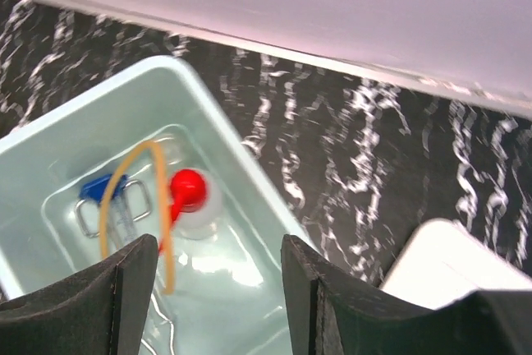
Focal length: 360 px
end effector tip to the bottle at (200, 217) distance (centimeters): 15.0
